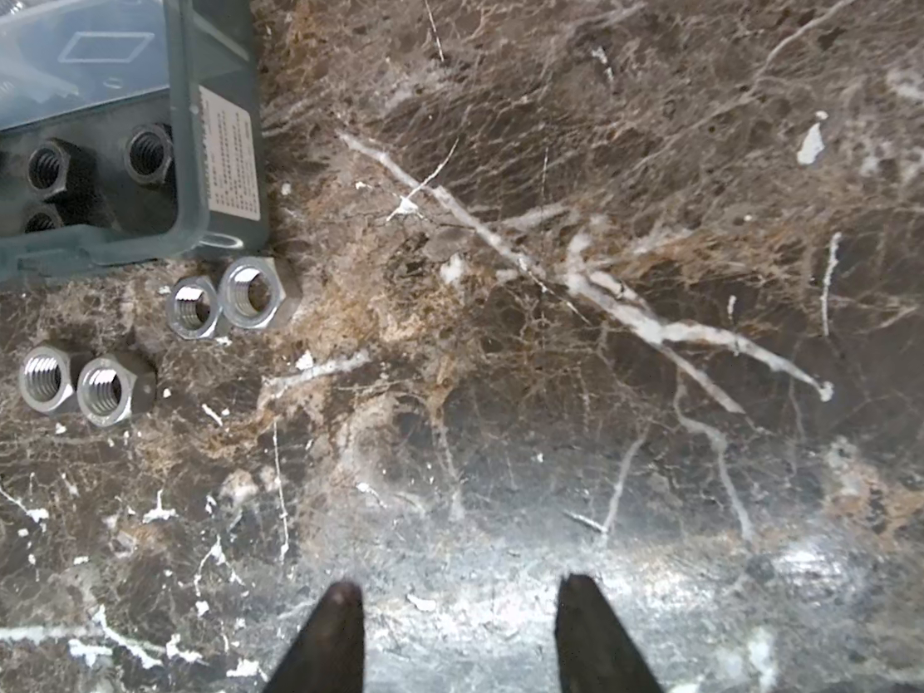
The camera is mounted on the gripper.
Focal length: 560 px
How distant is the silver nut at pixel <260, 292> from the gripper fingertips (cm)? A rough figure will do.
14
